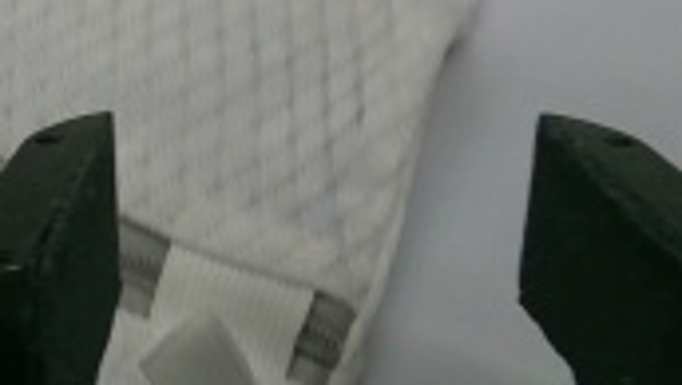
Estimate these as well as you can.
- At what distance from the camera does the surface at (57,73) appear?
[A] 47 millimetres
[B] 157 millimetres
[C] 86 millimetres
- [B] 157 millimetres
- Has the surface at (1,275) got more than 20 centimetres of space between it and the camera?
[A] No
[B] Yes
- [A] No
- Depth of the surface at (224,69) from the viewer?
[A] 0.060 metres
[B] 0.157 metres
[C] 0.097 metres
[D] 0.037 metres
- [B] 0.157 metres
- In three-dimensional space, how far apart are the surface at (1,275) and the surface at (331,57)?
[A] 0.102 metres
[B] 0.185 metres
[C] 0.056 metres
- [A] 0.102 metres
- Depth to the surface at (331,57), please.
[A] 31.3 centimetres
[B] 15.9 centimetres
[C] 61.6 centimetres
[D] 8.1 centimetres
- [B] 15.9 centimetres
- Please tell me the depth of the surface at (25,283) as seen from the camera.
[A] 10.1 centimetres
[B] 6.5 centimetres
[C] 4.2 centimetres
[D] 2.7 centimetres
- [B] 6.5 centimetres
